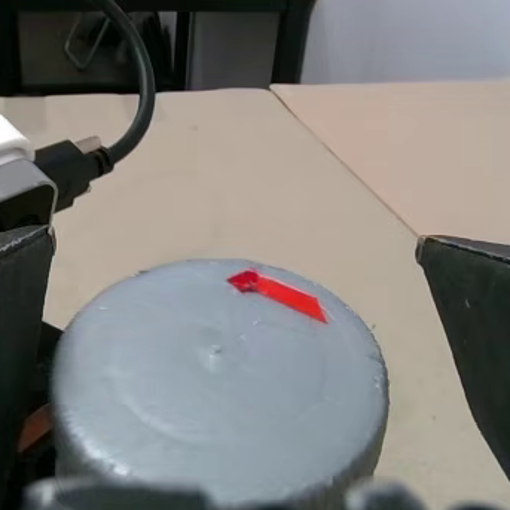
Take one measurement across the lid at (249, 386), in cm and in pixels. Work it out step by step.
True size ≈ 4.4 cm
Edges: (57, 350), (387, 412)
Size in the image = √((387 - 57)² + (412 - 350)²) = 336 px
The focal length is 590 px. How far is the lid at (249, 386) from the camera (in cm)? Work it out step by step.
Distance from the camera = focal length · true size / size in the image = 590 · 4.4 / 336 = 7.7 cm
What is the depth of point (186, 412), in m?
0.070
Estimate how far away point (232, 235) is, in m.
0.445
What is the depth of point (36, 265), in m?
0.091
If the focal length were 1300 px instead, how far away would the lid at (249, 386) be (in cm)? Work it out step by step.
Distance from the camera = focal length · true size / size in the image = 1300 · 4.4 / 336 = 17.0 cm
